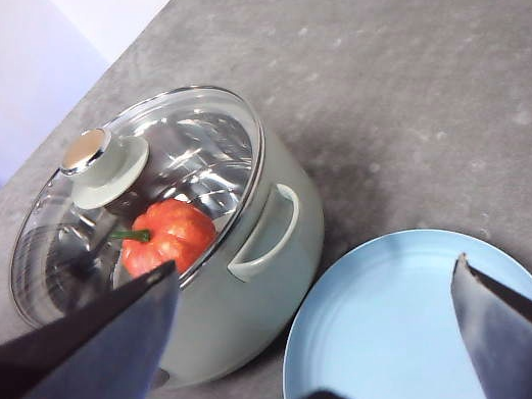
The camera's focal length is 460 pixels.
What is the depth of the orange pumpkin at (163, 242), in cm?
37.1
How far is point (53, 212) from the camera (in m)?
0.422
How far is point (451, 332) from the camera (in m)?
0.341
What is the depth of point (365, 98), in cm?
53.4
